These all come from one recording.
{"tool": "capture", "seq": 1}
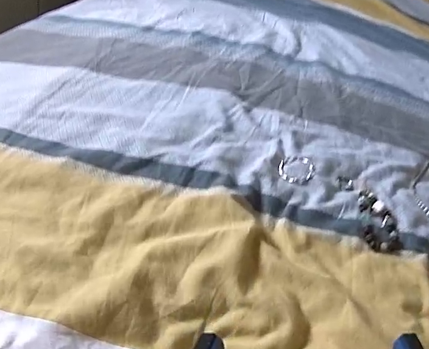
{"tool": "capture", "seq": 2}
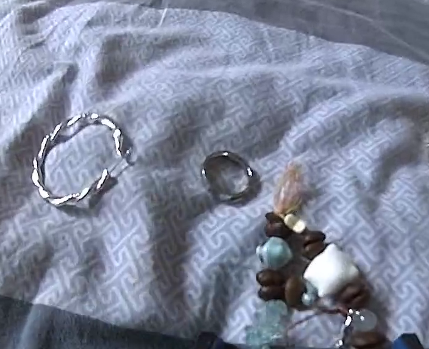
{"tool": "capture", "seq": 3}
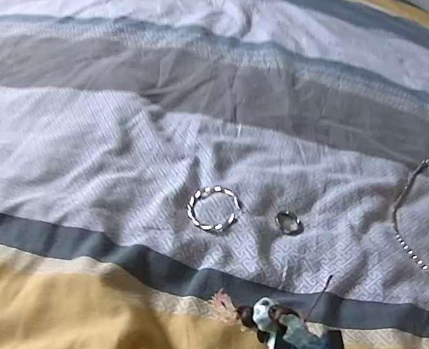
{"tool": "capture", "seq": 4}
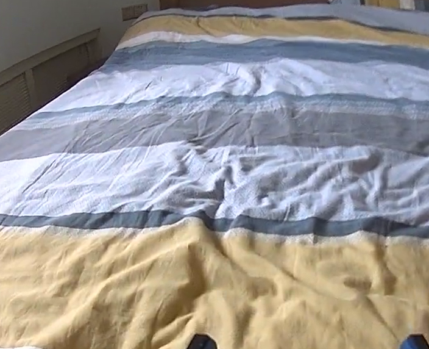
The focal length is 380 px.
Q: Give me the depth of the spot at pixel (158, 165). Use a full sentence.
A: The range from the camera to the spot at pixel (158, 165) is 21.7 inches.
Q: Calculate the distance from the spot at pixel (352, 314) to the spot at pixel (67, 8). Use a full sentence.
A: As the crow flies, the spot at pixel (352, 314) to the spot at pixel (67, 8) is 84.7 inches.
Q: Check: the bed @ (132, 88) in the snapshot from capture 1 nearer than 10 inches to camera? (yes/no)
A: no
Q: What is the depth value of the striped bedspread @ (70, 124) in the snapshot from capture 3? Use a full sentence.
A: The picture puts the striped bedspread @ (70, 124) in the snapshot from capture 3 at a depth of 13.6 inches.
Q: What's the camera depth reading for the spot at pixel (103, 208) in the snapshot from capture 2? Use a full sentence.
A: The scene depth at the spot at pixel (103, 208) in the snapshot from capture 2 is 5.0 inches.
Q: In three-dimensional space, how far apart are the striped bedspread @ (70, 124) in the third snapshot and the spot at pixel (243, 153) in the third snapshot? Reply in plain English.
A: Straight-line distance, the striped bedspread @ (70, 124) in the third snapshot to the spot at pixel (243, 153) in the third snapshot: 6.7 inches.
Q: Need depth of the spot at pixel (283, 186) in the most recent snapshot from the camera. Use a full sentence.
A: The depth of the spot at pixel (283, 186) in the most recent snapshot is 18.2 inches.
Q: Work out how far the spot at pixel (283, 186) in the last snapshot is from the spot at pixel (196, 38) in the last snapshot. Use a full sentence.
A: As the crow flies, the spot at pixel (283, 186) in the last snapshot to the spot at pixel (196, 38) in the last snapshot is 46.0 inches.
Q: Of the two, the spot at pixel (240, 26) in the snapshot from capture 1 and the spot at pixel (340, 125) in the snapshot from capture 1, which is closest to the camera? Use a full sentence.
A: The spot at pixel (240, 26) in the snapshot from capture 1 and the spot at pixel (340, 125) in the snapshot from capture 1 differ in depth, and the closer of them is the spot at pixel (340, 125) in the snapshot from capture 1.
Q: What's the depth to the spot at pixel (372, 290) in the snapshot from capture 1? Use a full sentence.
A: The spot at pixel (372, 290) in the snapshot from capture 1 lies at roughly 11.7 inches from the camera.
